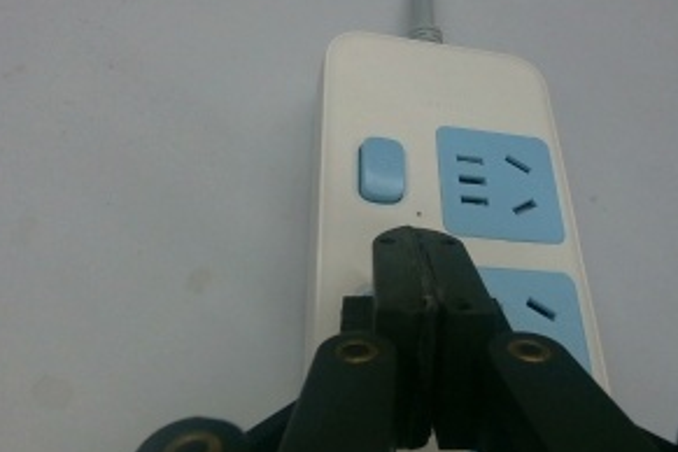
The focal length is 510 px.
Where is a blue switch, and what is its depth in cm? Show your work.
Pixel: (380, 168)
Opposite edges: (359, 171), (404, 171)
Size in the image = 404 - 359 = 45 px
Real size ≈ 1.1 cm
Depth = focal length × real size / size in the image = 510 × 1.1 / 45 = 12.5 cm
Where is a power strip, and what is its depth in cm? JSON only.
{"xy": [436, 196], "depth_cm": 13.2}
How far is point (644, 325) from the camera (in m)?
0.16
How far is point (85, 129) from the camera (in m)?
0.15
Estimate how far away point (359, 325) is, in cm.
8.3
